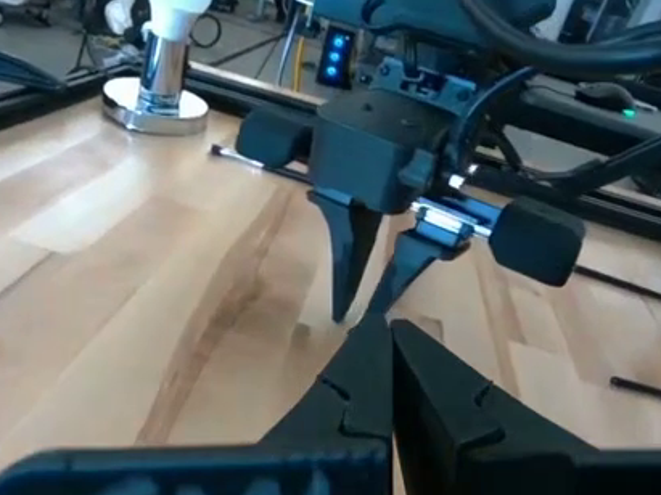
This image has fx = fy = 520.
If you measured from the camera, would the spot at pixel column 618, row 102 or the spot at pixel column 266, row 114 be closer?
the spot at pixel column 266, row 114
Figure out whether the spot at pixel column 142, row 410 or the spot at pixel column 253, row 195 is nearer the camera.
the spot at pixel column 142, row 410
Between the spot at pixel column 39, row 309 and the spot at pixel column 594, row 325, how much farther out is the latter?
11.2 cm
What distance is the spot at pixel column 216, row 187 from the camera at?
41.2 cm
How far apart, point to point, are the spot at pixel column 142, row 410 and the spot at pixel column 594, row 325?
30.4 cm
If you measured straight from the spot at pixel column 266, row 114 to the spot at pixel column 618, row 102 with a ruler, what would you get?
81.9 cm
